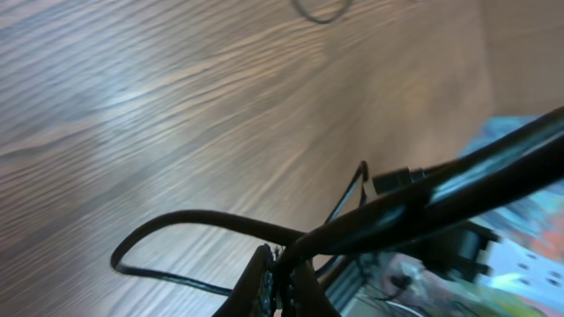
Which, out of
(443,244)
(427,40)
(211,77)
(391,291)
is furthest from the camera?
(427,40)

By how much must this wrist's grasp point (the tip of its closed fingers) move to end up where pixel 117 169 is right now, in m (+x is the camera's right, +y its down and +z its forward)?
(-0.161, -0.023, 0.184)

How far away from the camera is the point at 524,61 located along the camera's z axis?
687 millimetres

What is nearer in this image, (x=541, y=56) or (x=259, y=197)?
(x=259, y=197)

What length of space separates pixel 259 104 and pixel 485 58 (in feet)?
2.233

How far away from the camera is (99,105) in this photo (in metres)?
0.266

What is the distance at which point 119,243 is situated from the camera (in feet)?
0.931

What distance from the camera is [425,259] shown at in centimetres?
40.1

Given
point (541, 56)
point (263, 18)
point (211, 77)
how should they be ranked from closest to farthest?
point (211, 77), point (263, 18), point (541, 56)

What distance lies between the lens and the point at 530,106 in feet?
2.392

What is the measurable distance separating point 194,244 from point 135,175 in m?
0.103

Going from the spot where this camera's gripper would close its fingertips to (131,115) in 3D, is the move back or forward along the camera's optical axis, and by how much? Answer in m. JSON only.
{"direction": "forward", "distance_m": 0.187}

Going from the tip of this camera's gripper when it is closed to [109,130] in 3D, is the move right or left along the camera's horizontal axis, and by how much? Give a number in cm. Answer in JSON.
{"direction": "left", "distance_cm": 16.5}

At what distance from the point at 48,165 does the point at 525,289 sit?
524 millimetres

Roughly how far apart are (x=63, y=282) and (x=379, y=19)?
1.811 ft

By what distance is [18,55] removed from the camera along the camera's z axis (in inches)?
9.15

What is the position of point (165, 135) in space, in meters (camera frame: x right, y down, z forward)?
(-0.124, -0.025, 0.302)

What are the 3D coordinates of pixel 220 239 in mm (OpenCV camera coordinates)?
(-75, 98, 347)

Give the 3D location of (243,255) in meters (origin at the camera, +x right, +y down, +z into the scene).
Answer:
(-0.050, 0.124, 0.367)

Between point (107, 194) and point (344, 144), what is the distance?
0.327 meters

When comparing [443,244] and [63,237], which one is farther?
[443,244]

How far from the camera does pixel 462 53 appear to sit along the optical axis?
0.657m

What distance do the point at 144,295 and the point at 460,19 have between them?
0.791m

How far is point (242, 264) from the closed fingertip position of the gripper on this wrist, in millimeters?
295

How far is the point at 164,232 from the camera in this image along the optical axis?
1.015ft

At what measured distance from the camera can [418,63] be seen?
0.559 metres

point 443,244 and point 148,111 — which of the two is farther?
point 443,244
